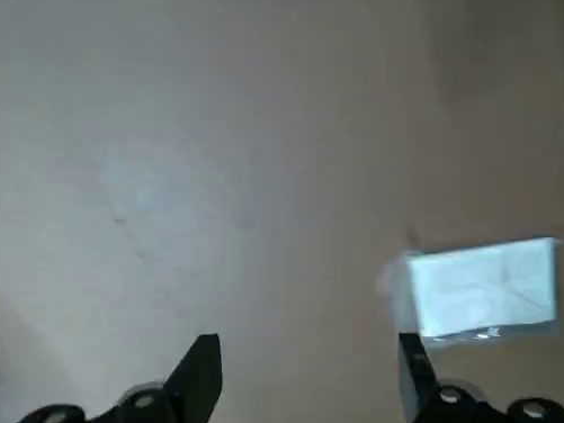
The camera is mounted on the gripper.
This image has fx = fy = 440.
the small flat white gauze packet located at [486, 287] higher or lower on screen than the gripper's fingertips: higher
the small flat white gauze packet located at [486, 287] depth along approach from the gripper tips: 13.4 cm
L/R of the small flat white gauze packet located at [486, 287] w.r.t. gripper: right
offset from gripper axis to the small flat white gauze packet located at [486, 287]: right 10.9 cm; down 2.4 cm
